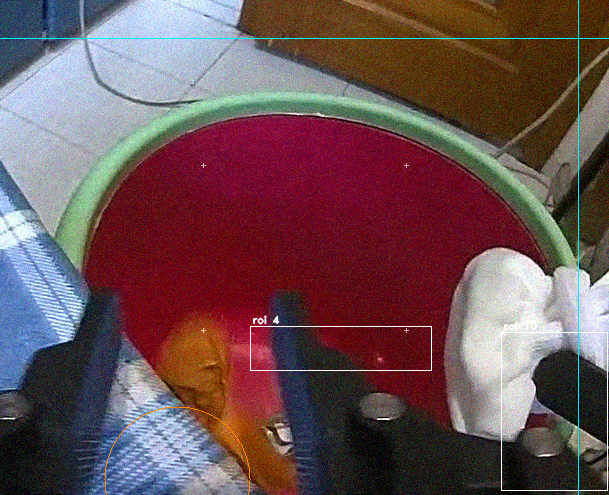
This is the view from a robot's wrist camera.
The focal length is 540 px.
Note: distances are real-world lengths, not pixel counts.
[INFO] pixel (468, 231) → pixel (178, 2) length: 1.227 meters
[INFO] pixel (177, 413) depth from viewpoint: 0.147 meters
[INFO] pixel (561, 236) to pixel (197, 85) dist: 0.995 meters
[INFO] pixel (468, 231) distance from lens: 0.314 meters
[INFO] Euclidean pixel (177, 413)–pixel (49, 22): 1.067 meters
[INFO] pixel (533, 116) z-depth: 1.200 meters
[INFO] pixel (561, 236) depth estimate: 0.263 meters
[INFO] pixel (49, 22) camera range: 0.949 meters
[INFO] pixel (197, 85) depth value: 1.119 meters
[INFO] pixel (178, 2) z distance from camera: 1.278 meters
